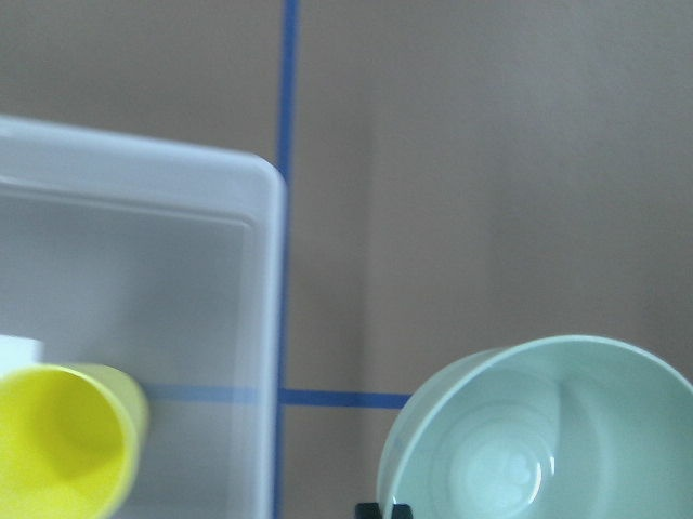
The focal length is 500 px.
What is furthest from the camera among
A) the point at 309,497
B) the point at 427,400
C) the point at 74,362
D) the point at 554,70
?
the point at 554,70

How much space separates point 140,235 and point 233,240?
58 mm

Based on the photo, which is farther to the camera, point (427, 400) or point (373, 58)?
point (373, 58)

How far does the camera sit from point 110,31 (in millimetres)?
325

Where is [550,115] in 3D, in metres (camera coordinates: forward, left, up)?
(0.382, -0.154, 0.112)

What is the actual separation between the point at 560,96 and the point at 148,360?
1.150 feet

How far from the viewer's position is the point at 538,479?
0.716 feet

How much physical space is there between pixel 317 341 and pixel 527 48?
271mm

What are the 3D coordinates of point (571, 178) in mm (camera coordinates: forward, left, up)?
(382, -170, 63)

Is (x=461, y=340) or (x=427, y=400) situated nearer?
(x=427, y=400)

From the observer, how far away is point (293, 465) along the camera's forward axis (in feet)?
1.082

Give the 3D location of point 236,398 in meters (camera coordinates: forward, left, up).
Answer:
(0.325, 0.071, -0.088)

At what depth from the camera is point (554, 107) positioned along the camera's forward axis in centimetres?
38.3

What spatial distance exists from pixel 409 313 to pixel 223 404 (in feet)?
0.453

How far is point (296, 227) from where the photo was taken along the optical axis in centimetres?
34.0

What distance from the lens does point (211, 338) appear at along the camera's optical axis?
1.064 ft

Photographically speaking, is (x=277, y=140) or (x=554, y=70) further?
(x=554, y=70)

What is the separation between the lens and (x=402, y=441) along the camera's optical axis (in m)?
0.181

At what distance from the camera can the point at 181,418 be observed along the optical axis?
0.318 metres

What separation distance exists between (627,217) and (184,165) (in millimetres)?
328

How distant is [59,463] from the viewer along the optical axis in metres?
0.279

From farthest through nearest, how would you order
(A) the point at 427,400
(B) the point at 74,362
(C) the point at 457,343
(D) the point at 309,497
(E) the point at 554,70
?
(E) the point at 554,70 > (C) the point at 457,343 > (D) the point at 309,497 > (B) the point at 74,362 > (A) the point at 427,400
